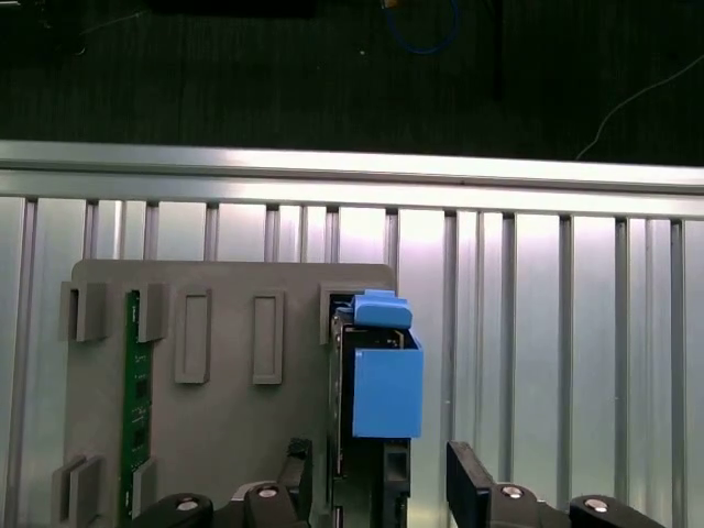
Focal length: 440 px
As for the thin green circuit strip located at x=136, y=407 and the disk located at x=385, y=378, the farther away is the thin green circuit strip.
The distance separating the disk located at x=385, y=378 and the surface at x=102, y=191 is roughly 25 cm.
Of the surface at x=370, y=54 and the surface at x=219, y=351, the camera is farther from the surface at x=370, y=54.
